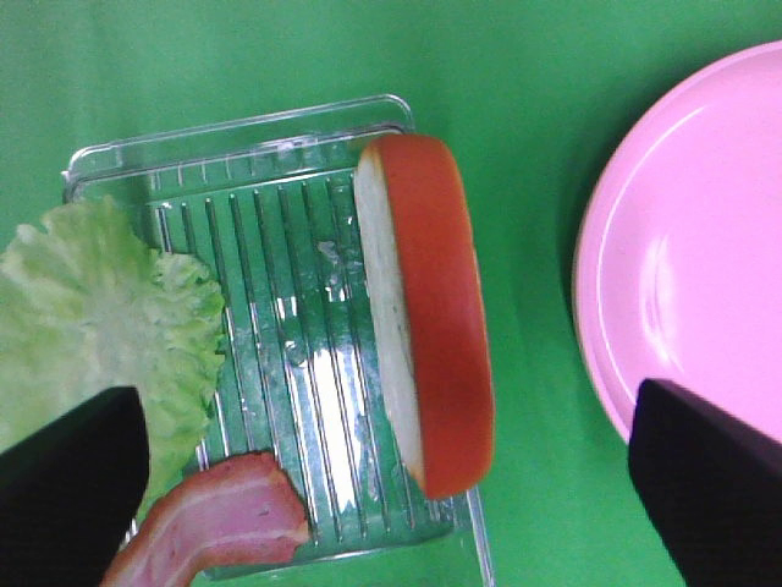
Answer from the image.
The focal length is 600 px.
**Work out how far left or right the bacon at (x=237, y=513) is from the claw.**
Best guess: 6.6 cm left.

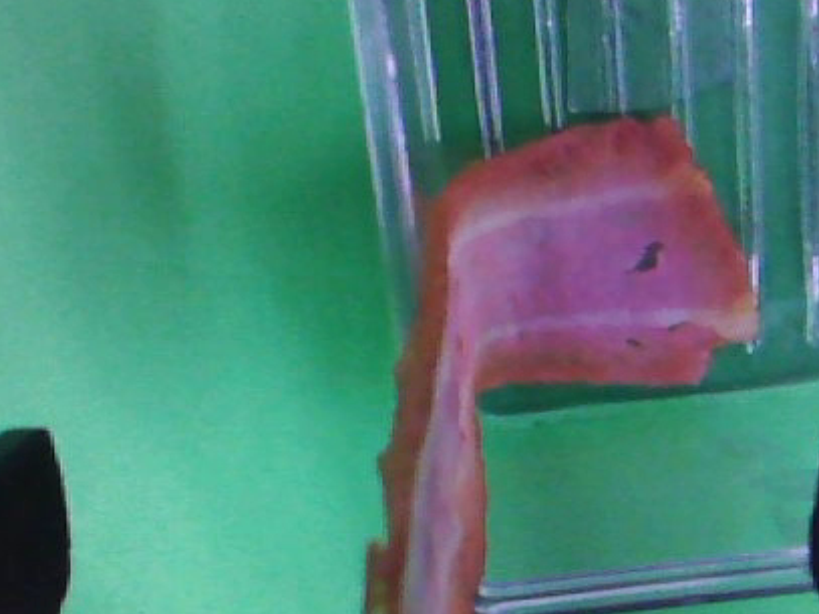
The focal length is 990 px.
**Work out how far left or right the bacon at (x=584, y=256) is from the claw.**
Best guess: 2.6 cm right.

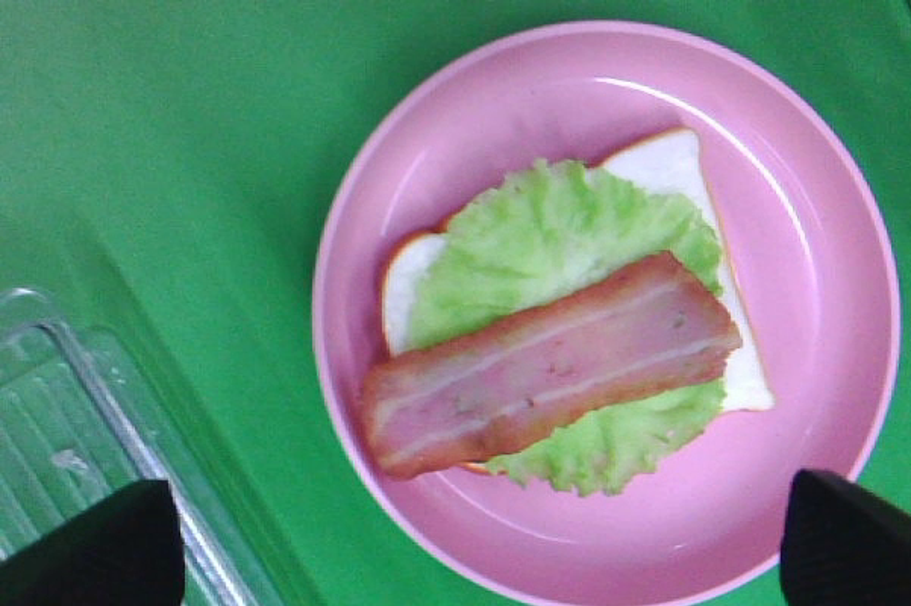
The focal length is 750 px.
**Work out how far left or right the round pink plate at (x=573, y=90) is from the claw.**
Best guess: 3.6 cm right.

